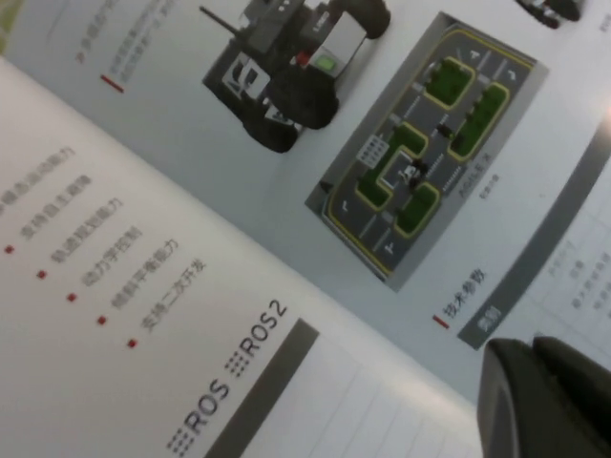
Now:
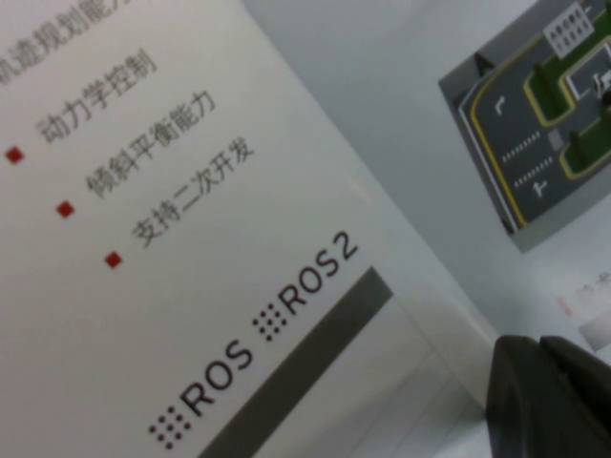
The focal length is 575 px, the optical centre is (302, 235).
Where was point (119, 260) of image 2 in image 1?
[135, 343]
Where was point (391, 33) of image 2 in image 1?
[271, 183]
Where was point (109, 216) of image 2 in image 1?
[127, 320]
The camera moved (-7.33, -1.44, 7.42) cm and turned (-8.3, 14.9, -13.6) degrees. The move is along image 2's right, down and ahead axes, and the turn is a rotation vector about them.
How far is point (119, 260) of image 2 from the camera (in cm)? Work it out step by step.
In image 1: (135, 343)
Lens distortion: small
Corrected for the turn = (135, 343) rotated by (8.3, -14.9, 13.6) degrees = (-54, 201)
Disparity in x = -54 − 119 = -173 px
Pixels from centre = -54 − 302 = -356 px
Depth = (focal length × move right − pixels from centre × move ahead) ÷ disparity = (575 × (-7.33) − (-356) × 7.42) ÷ (-173) = (-4214.75 − (-2641.52)) ÷ (-173) = -1573.23 ÷ (-173) = 9.1 cm
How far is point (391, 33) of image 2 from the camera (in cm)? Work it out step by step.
In image 1: (271, 183)
Lens distortion: small
Corrected for the turn = (271, 183) rotated by (8.3, -14.9, 13.6) degrees = (139, 68)
Disparity in x = 139 − 391 = -252 px
Pixels from centre = 139 − 302 = -163 px
Depth = (focal length × move right − pixels from centre × move ahead) ÷ disparity = (575 × (-7.33) − (-163) × 7.42) ÷ (-252) = (-4214.75 − (-1209.46)) ÷ (-252) = -3005.29 ÷ (-252) = 11.9 cm
